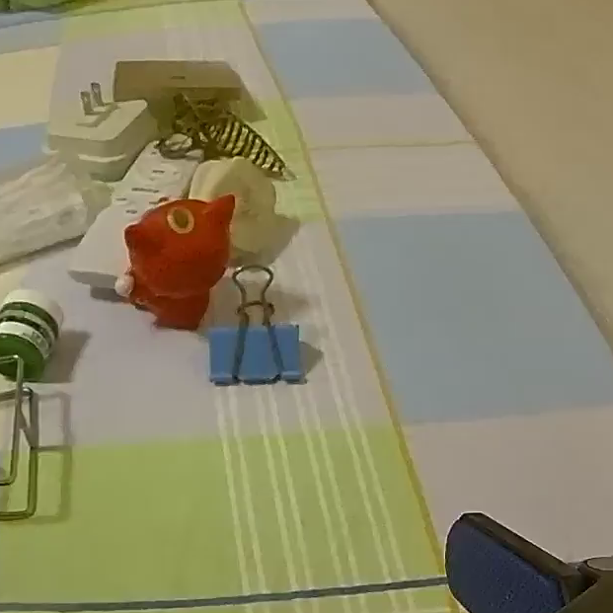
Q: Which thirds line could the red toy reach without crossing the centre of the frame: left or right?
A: left
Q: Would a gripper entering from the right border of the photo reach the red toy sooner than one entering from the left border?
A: no
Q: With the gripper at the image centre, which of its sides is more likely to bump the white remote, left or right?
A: left
